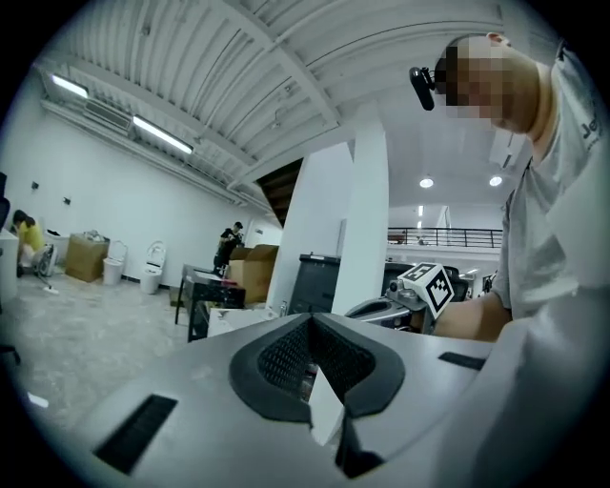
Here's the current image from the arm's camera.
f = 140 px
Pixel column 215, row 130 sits 1.686 m from the camera.
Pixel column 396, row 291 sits 0.227 m from the camera.
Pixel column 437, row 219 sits 5.994 m from the camera.
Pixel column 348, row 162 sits 2.562 m from the camera.
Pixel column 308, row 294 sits 1.242 m from the camera.
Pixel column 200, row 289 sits 1.012 m from the camera.
